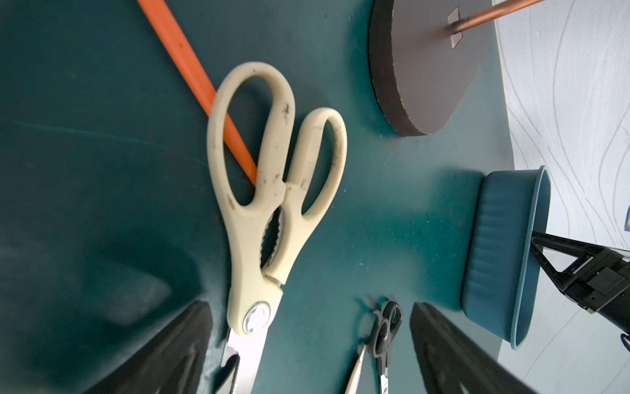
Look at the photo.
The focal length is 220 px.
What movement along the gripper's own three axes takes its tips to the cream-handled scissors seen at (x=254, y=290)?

left by 2.7cm, up by 0.1cm, forward by 1.1cm

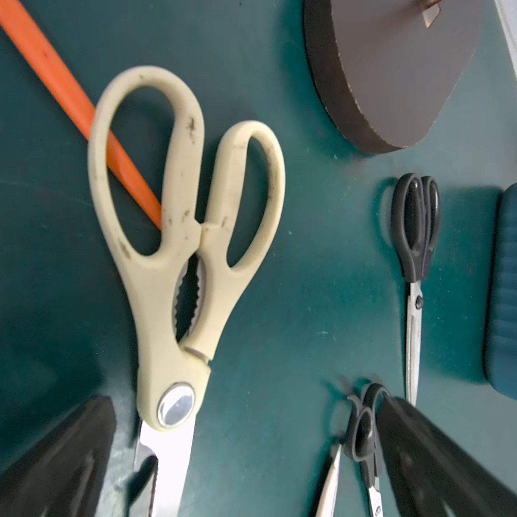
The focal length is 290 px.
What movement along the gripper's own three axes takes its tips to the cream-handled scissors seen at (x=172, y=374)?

left by 2.7cm, up by 0.4cm, forward by 1.2cm

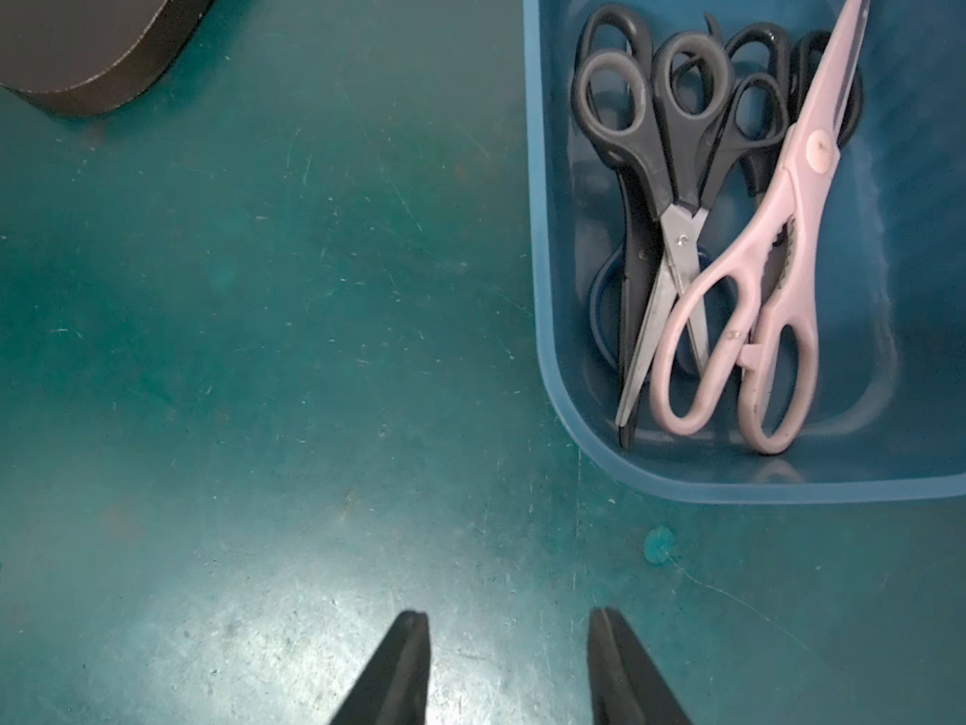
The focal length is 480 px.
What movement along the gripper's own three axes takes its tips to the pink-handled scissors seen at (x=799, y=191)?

right by 12.4cm, up by 6.5cm, forward by 14.6cm

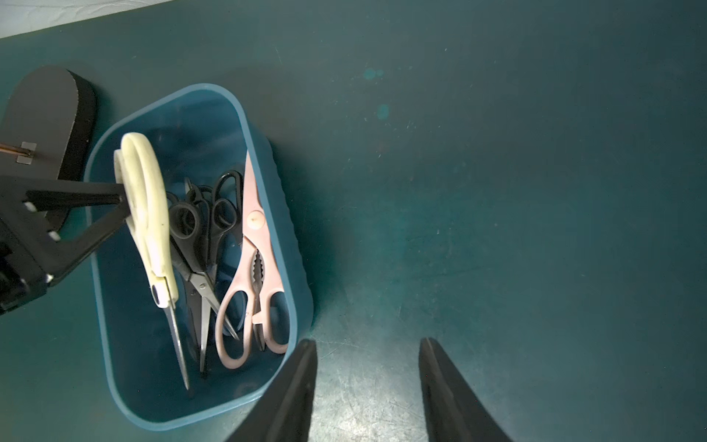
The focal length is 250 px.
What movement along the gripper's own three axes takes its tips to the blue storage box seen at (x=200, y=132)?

left by 16.7cm, up by 4.7cm, forward by 20.6cm

